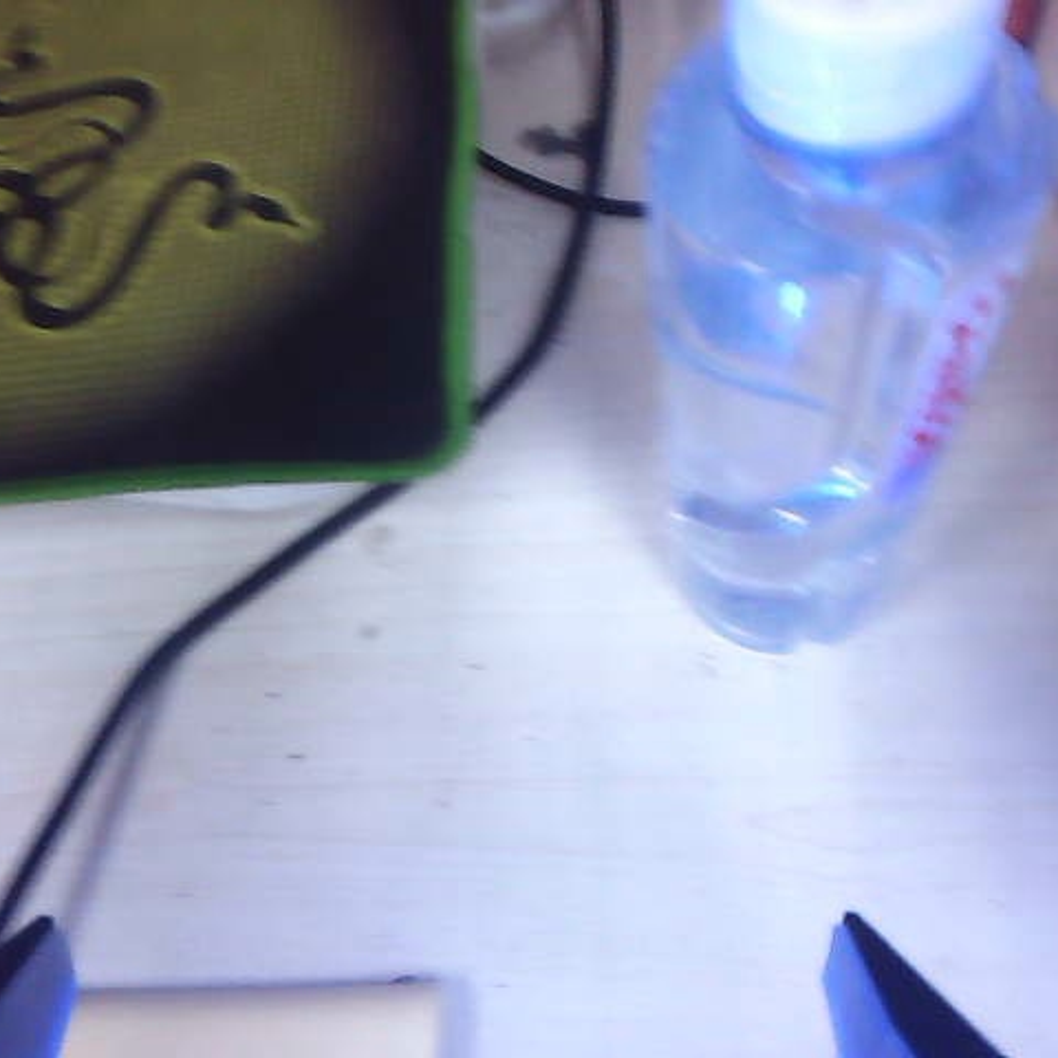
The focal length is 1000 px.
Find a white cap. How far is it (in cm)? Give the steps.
Location: (860, 54)
Edges: (735, 76), (986, 76)
Span in the image = 986 − 735 = 251 px
True span ≈ 3.0 cm
Depth = focal length × true span ÷ span in the image = 1000 × 3.0 ÷ 251 = 12.0 cm
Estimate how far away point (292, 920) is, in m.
0.253
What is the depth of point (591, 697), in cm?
26.7
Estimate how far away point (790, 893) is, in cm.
23.9
